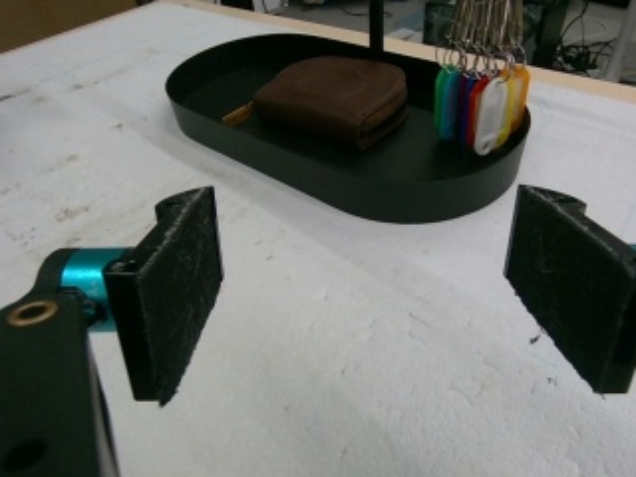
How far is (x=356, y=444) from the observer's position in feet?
0.537

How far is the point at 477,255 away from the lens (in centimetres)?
22.6

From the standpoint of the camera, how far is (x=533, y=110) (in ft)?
1.070

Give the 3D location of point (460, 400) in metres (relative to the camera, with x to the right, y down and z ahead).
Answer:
(0.057, 0.065, 0.171)

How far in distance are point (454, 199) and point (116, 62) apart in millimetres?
429

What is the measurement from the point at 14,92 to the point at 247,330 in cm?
42.2

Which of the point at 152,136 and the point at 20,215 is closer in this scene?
the point at 20,215

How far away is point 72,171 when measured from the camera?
32.6cm

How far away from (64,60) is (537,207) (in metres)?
0.575

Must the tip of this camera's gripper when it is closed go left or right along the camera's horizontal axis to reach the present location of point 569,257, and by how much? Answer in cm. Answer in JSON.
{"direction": "right", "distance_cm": 3.9}

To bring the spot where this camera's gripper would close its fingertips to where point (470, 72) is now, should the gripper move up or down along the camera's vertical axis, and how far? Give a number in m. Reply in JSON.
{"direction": "up", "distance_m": 0.106}

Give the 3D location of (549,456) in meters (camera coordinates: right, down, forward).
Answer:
(0.084, 0.079, 0.153)

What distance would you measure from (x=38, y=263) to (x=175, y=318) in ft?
0.712

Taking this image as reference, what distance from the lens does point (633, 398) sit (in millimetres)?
164

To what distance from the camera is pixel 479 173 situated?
230 mm

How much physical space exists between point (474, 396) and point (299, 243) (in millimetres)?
121

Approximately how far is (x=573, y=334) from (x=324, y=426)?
0.112 metres

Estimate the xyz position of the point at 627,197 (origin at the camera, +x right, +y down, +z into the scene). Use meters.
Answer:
(0.180, -0.024, 0.245)

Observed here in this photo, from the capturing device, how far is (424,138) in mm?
311

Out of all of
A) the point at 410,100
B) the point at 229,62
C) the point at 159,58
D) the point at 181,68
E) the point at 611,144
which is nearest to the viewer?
the point at 611,144

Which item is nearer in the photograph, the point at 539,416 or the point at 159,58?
the point at 539,416

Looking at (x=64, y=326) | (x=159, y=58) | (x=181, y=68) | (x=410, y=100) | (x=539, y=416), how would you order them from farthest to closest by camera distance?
(x=159, y=58) > (x=181, y=68) > (x=410, y=100) > (x=539, y=416) > (x=64, y=326)

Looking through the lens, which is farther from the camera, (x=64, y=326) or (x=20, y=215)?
(x=20, y=215)

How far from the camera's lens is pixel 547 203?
9.4 centimetres

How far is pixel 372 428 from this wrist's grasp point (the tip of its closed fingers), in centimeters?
8.8

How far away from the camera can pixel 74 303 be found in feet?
0.236

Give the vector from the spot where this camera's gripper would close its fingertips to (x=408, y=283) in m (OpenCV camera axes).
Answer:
(0.034, 0.016, 0.106)
